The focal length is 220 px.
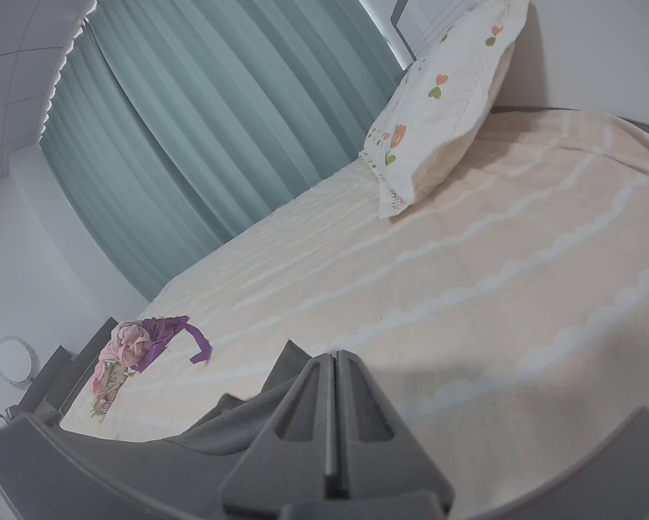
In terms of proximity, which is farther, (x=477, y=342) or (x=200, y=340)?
(x=200, y=340)

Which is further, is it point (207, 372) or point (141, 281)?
point (141, 281)

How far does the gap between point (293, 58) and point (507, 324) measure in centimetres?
144.2

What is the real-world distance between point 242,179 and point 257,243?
0.84m

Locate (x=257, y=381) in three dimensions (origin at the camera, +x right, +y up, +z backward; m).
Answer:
(-0.077, -0.140, -0.233)

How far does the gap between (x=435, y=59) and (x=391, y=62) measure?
999 millimetres

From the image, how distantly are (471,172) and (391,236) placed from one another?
0.578 ft

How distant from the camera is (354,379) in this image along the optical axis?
7.6 cm

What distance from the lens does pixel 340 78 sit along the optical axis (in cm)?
99.6

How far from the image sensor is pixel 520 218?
0.18 meters

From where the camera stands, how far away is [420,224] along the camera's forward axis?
28.3cm

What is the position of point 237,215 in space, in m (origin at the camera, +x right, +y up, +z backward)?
(-0.633, 0.313, -1.517)

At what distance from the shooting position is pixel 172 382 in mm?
333

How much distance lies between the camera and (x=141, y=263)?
6.009ft

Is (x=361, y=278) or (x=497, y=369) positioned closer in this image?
(x=497, y=369)

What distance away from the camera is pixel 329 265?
0.34 metres

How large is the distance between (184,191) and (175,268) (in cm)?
76.4

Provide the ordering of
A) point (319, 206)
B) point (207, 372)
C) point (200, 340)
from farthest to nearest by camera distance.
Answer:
point (319, 206)
point (200, 340)
point (207, 372)

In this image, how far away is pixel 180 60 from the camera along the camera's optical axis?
2.974ft

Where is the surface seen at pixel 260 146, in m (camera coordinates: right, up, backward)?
(-0.401, 0.699, -1.240)

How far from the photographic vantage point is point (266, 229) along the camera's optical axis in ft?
2.82

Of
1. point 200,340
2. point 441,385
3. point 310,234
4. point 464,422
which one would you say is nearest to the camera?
point 464,422

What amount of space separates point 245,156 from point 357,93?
2.592ft
